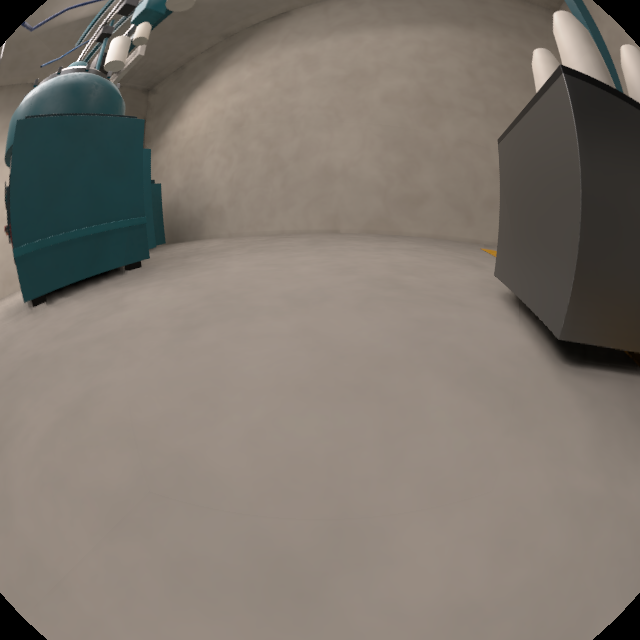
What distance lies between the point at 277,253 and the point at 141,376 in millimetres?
1198

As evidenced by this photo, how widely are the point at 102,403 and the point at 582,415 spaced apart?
602 millimetres

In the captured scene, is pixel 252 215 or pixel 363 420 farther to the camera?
pixel 252 215

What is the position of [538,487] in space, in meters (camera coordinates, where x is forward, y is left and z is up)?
(0.121, -0.182, -0.140)

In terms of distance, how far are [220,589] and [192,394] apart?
220 millimetres

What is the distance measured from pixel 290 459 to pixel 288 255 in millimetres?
1206

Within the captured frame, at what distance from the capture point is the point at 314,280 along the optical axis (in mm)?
757

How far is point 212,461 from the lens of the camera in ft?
0.598

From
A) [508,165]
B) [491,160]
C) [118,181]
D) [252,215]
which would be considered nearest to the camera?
[508,165]

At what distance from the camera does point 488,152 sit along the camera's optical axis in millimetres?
2034

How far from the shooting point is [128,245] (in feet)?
4.220

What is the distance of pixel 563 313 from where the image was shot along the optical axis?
23.8cm

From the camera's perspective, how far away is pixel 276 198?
131.21 inches

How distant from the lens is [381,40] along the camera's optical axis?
180.5cm

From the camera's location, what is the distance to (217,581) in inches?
3.41

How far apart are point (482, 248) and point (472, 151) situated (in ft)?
4.533

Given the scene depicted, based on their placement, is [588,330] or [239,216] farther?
[239,216]

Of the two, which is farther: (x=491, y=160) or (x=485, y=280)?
(x=491, y=160)

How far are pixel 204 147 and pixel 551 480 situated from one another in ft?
16.800

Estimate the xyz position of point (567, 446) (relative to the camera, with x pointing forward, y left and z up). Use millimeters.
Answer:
(144, -250, -128)

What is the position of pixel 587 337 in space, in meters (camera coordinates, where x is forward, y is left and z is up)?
(0.221, -0.392, -0.026)

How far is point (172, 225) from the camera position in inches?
172.38

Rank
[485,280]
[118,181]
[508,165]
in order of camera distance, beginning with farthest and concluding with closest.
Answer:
[118,181]
[485,280]
[508,165]
